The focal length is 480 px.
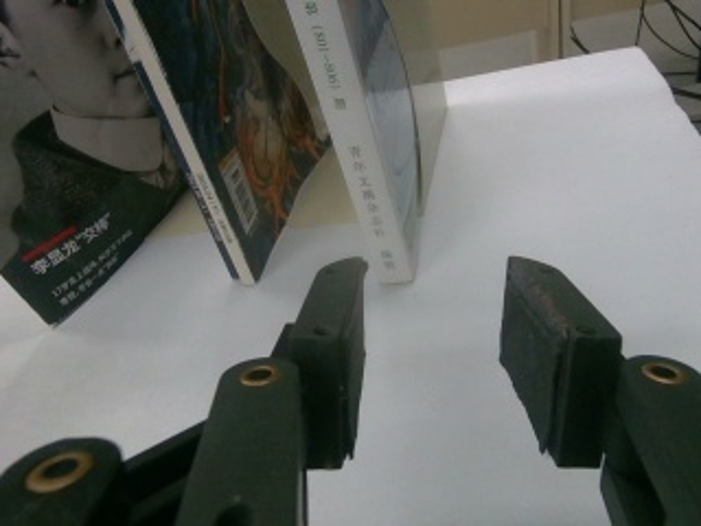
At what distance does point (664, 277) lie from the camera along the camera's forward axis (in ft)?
0.591

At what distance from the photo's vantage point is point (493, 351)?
0.179m

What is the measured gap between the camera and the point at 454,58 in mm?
1652

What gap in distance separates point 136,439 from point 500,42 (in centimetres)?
166.0

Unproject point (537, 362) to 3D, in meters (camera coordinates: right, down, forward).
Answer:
(0.032, 0.017, 0.078)

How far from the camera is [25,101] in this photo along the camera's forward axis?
25.4cm

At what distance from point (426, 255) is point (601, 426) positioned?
16.5 cm

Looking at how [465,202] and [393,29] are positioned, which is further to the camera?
[465,202]

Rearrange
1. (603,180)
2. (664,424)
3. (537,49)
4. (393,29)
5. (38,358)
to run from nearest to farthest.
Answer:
(664,424), (393,29), (603,180), (38,358), (537,49)

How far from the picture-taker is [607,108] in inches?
11.26

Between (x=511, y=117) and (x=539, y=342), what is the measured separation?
272 millimetres

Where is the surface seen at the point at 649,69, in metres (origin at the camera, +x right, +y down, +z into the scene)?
(0.205, -0.133, 0.309)

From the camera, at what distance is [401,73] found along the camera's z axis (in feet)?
0.730

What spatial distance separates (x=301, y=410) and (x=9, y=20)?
0.270m

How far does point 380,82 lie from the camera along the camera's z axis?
0.611 feet

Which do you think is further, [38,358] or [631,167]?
[38,358]

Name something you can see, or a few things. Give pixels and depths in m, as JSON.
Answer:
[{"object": "white-covered book", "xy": [366, 132], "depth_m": 0.174}]

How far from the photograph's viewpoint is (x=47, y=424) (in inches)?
8.79
